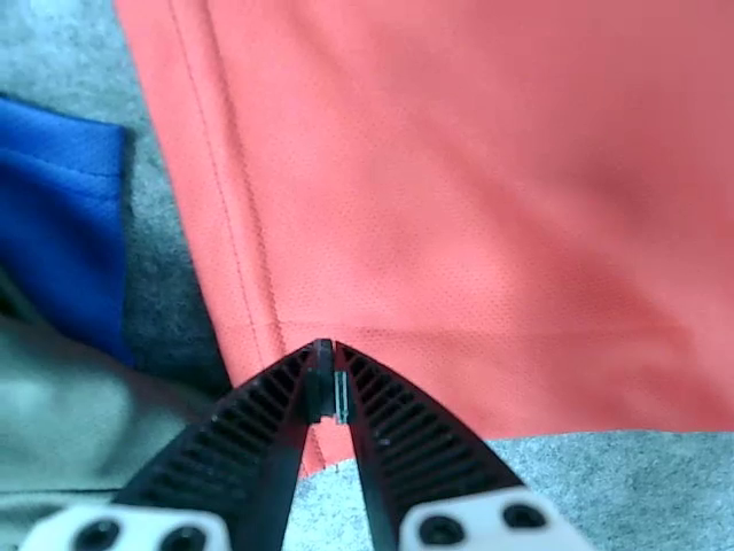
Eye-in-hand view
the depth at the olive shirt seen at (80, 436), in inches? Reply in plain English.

The olive shirt seen at (80, 436) lies at roughly 4.4 in from the camera.

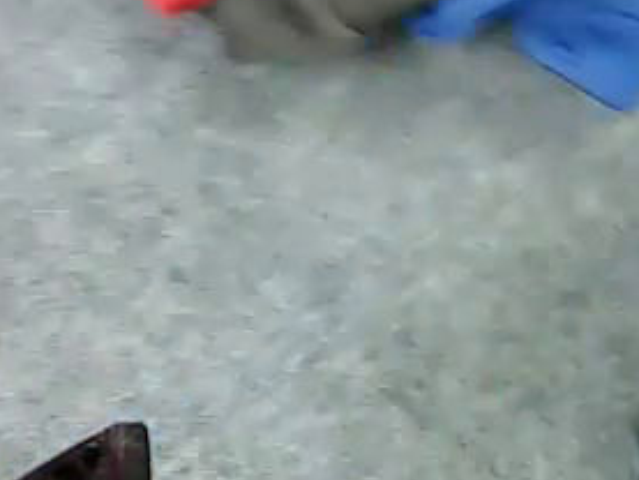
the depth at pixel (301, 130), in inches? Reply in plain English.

Pixel (301, 130) lies at roughly 9.0 in from the camera.

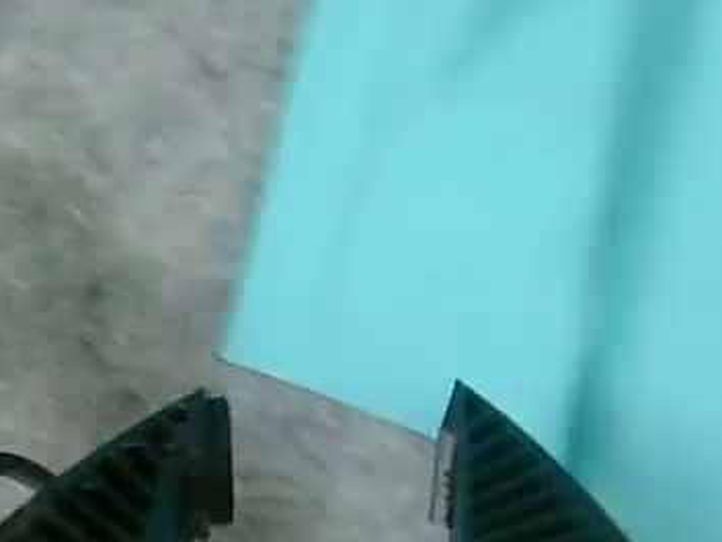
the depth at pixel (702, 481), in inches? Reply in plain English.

Pixel (702, 481) lies at roughly 7.3 in from the camera.

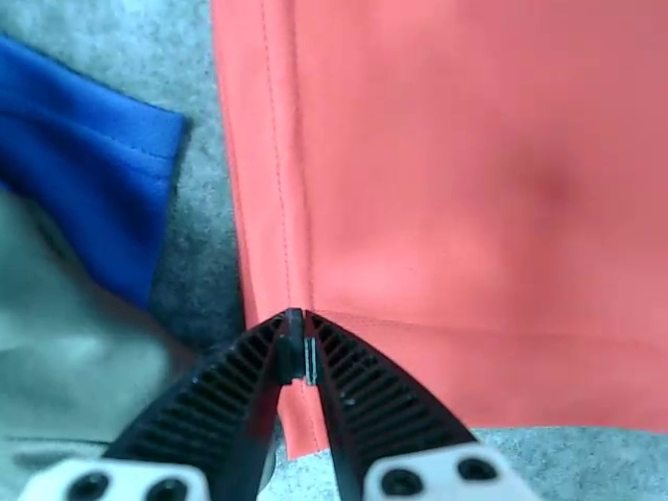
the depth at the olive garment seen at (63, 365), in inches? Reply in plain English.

The olive garment seen at (63, 365) lies at roughly 4.0 in from the camera.

